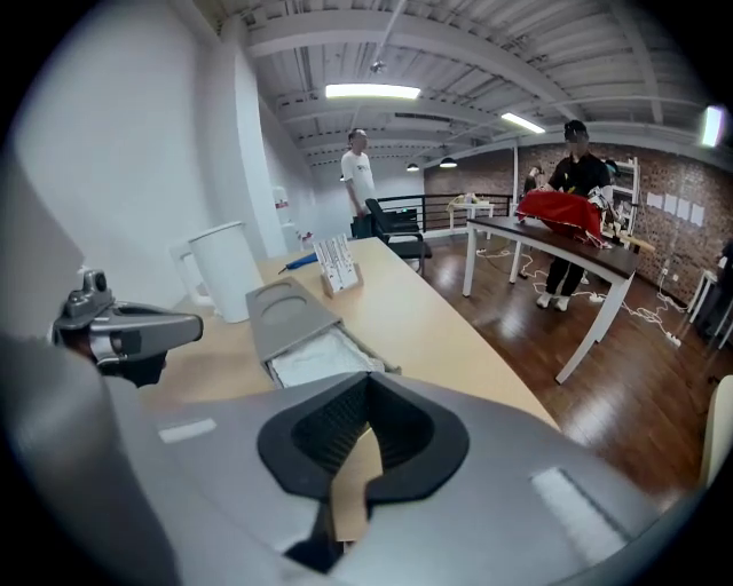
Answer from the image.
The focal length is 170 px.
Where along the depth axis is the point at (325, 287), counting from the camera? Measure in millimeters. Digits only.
405
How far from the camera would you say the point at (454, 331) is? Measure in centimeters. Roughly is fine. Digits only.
26
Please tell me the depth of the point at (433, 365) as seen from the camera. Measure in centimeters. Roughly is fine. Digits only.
21
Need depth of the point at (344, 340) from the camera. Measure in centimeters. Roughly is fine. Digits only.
21
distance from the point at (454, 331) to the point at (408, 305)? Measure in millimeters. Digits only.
109
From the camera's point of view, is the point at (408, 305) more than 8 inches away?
yes
